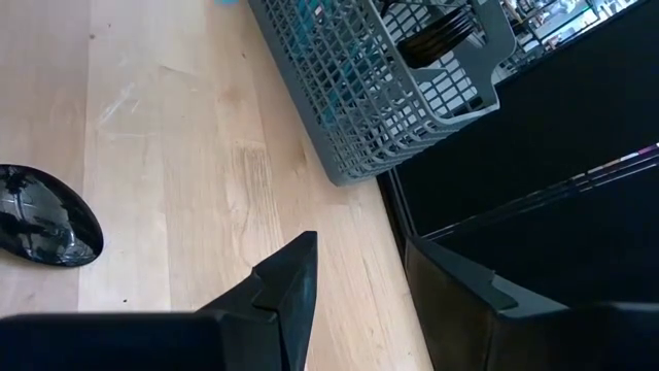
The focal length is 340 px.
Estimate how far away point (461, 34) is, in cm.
27.7
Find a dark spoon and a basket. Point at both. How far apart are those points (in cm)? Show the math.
Dark spoon: at (51, 233), depth ≈ 17.1 cm
Basket: at (381, 107), depth ≈ 30.6 cm
Difference across the image ≈ 21.4 cm
Depth difference = 30.6 - 17.1 = 13.5 cm
Total distance = √(difference across the image² + depth difference²) = √(21.4² + 13.5²) = 25.3 cm
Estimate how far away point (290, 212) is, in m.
0.303
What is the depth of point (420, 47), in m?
0.289
